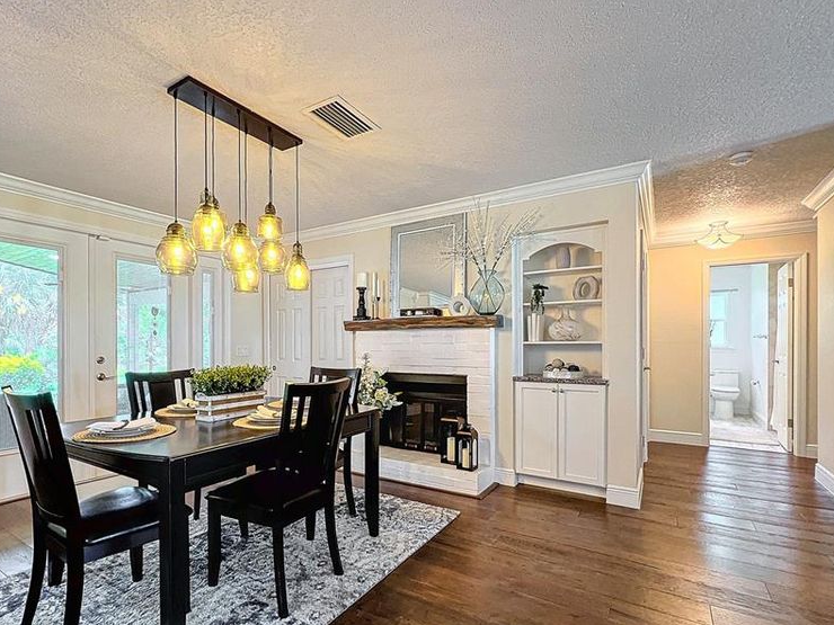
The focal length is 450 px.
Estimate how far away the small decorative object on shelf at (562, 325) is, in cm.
384.8
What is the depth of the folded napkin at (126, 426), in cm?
210.5
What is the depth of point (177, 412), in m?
2.599
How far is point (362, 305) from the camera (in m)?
4.473
